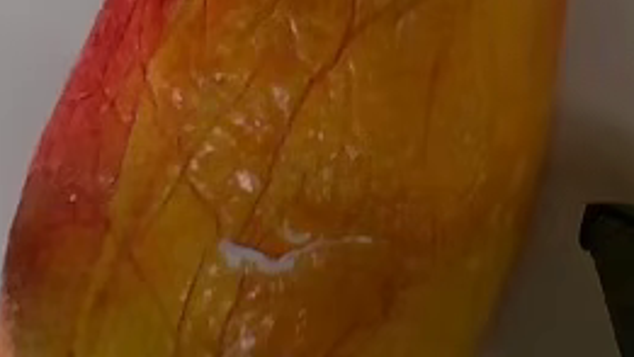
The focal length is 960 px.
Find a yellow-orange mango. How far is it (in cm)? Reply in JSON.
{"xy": [302, 166], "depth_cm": 8.0}
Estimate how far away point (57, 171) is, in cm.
9.1
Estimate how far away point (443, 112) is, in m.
0.082
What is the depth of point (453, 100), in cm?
8.2
